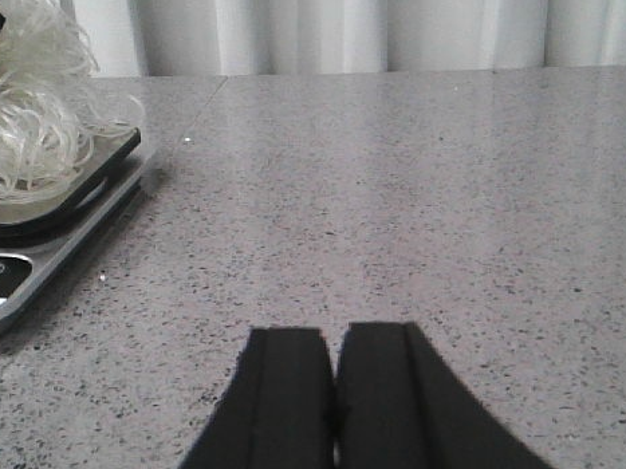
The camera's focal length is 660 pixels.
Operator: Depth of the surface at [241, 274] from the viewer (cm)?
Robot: ~32.8 centimeters.
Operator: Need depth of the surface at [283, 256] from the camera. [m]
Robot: ~0.342 meters.
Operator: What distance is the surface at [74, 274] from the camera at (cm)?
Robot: ~33.4 centimeters.
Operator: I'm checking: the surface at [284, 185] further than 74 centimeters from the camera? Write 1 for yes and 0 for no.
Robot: 0
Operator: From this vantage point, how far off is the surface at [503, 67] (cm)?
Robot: ~67.2 centimeters.
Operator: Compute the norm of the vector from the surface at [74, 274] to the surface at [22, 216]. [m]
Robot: ~0.040 meters.
